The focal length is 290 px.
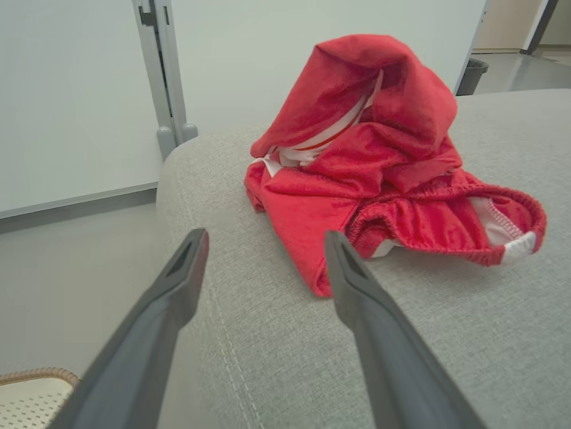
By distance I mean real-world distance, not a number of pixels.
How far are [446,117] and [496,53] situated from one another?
167.09 inches

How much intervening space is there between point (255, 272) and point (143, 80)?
637 mm

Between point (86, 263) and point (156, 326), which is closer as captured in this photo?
point (156, 326)

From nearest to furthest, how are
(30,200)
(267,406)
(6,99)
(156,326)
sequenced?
(156,326) → (267,406) → (6,99) → (30,200)

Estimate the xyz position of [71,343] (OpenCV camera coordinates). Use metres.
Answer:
(-0.407, 0.247, 0.506)

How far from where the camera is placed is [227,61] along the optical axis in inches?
28.03

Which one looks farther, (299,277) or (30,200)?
(30,200)

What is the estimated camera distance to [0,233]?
2.327 ft

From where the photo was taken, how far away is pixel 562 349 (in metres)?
0.196

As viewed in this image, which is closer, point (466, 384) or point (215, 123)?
point (466, 384)

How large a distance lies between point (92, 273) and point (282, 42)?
29.09 inches

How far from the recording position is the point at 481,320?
0.204 metres

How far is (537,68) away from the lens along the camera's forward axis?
2938mm

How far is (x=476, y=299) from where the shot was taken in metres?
0.216

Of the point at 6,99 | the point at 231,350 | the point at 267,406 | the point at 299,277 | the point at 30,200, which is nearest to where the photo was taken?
the point at 267,406

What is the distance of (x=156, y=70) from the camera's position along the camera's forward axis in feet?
2.153

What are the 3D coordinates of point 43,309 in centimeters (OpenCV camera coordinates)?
(-51.1, 20.2, 55.4)

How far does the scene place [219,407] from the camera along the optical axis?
19.2 cm

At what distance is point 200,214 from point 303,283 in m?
0.144

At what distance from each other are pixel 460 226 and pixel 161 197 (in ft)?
1.141

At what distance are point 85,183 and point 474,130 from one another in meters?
0.854

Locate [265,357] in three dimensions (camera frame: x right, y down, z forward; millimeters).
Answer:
(-13, 95, 192)

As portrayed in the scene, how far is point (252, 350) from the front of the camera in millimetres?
198
